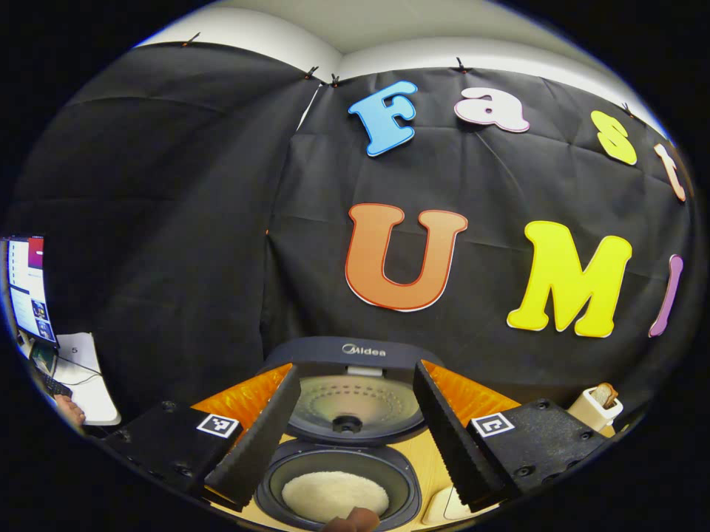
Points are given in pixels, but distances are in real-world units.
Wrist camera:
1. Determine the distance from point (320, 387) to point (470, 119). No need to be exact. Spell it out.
Seven hundred thirty millimetres.
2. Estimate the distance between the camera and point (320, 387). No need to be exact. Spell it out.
One hundred ninety-seven millimetres.
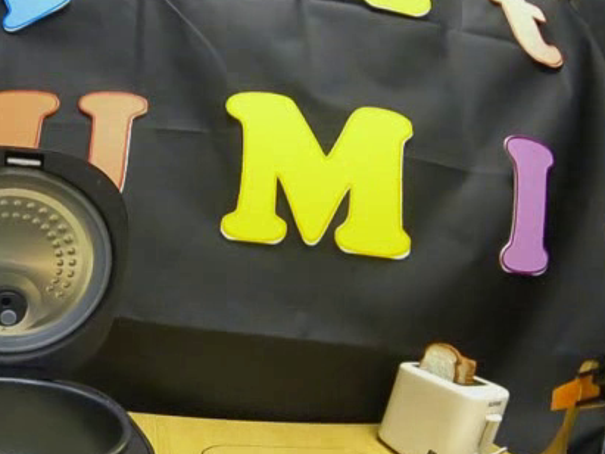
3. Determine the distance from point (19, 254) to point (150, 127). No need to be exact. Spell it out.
Four hundred forty-seven millimetres.
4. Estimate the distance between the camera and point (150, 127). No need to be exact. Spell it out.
Seven hundred forty-eight millimetres.
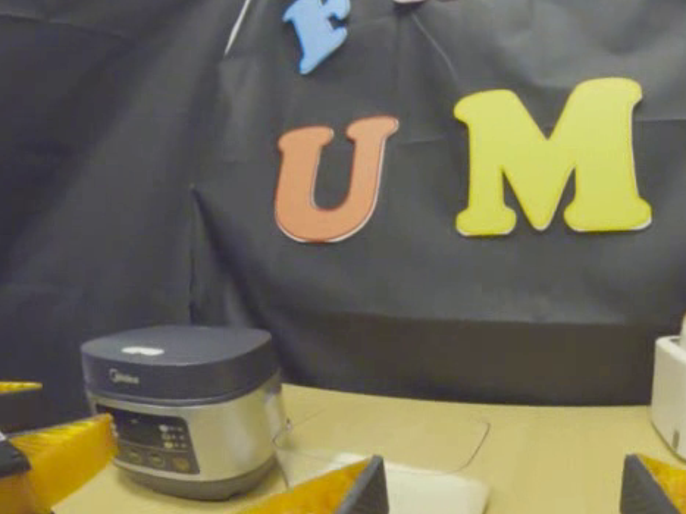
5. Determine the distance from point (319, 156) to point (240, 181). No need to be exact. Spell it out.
Two hundred twenty-two millimetres.
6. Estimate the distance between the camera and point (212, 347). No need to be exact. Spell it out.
Five hundred thirty-one millimetres.
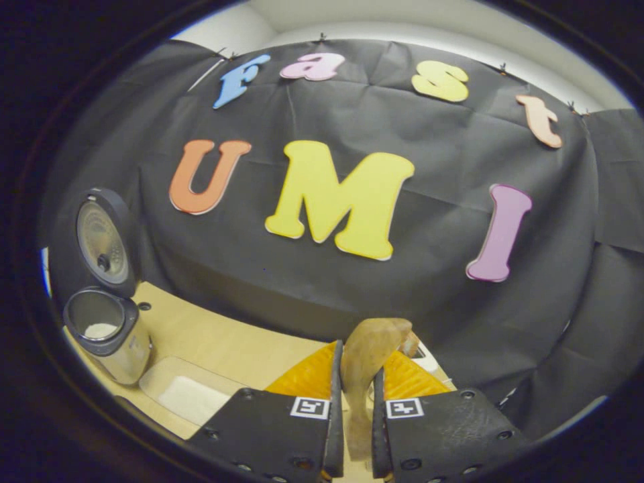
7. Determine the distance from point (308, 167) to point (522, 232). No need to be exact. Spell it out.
Six hundred twenty-three millimetres.
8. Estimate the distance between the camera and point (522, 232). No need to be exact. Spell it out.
Four hundred seventeen millimetres.
